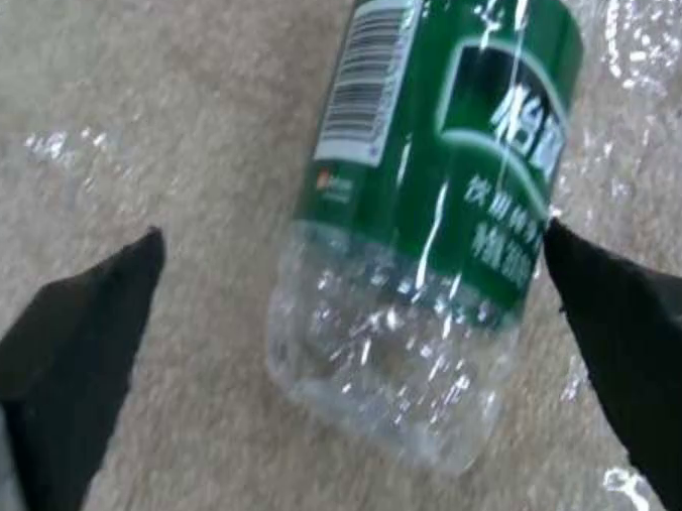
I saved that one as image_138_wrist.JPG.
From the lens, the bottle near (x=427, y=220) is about 0.109 meters away.
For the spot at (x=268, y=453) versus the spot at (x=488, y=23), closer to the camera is the spot at (x=488, y=23).
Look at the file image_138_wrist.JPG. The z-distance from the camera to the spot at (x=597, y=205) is 0.188 meters.
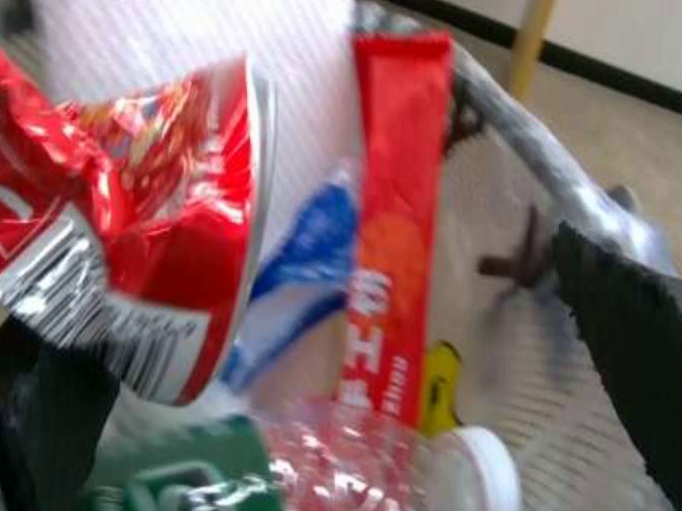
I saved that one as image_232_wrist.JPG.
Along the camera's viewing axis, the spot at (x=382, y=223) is 0.206 meters out.
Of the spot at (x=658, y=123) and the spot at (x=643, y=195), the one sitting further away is the spot at (x=658, y=123).
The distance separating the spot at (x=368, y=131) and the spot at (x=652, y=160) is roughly 1.274 meters.
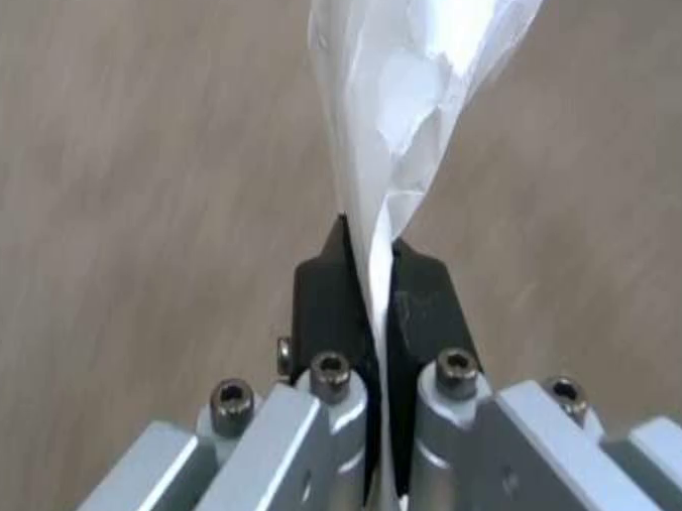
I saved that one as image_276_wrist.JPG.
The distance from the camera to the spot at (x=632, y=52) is 0.768 meters.
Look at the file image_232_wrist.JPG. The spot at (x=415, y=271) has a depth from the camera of 0.207 meters.
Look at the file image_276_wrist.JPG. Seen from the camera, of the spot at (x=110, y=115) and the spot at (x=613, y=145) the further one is the spot at (x=613, y=145).
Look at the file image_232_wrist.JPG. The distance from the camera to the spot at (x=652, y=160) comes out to 1.234 meters.
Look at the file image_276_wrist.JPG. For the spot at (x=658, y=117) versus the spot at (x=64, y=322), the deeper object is the spot at (x=658, y=117).
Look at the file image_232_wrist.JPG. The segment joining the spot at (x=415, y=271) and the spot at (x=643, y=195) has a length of 1.097 meters.
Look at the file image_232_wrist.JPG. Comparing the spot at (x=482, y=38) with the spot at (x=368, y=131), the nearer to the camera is the spot at (x=368, y=131).
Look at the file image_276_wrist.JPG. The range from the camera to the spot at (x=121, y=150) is 0.498 meters.
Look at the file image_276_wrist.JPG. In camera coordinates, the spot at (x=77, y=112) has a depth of 0.521 meters.
